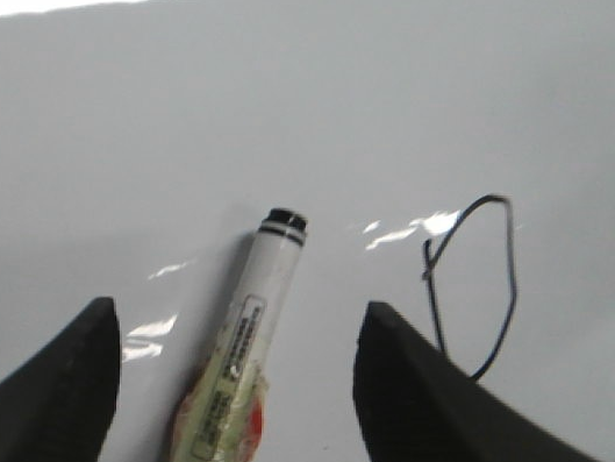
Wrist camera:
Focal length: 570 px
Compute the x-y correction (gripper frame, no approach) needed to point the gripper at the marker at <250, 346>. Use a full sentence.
To center the marker at <250, 346> on the tool axis, the gripper moves 0.003 m right and 0.032 m down.
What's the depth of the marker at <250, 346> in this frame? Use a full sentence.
The range from the camera to the marker at <250, 346> is 0.166 m.
